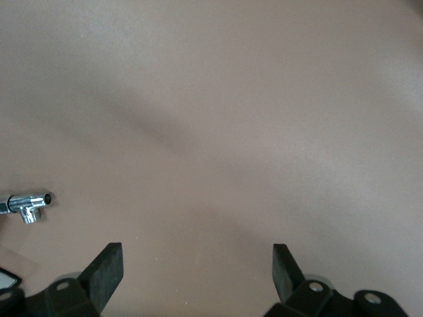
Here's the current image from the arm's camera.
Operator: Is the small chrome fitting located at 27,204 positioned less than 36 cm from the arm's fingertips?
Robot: yes
